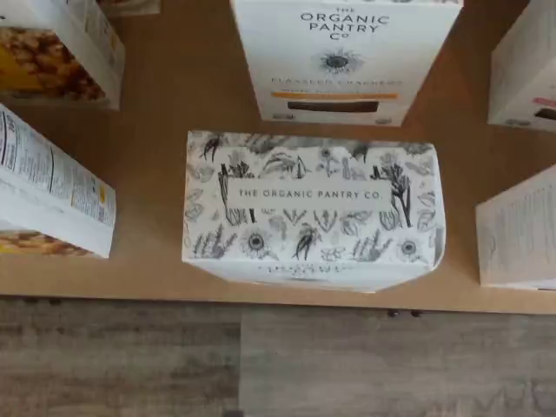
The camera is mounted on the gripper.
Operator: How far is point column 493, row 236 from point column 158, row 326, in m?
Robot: distance from point column 493, row 236 to point column 158, row 326 is roughly 0.304 m
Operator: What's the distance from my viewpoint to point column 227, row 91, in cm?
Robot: Point column 227, row 91 sits 45.5 cm from the camera.
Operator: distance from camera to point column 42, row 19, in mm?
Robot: Point column 42, row 19 appears at a camera distance of 315 mm.
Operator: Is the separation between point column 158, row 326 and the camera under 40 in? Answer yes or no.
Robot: Yes
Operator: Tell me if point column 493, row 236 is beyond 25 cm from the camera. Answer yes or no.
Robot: Yes
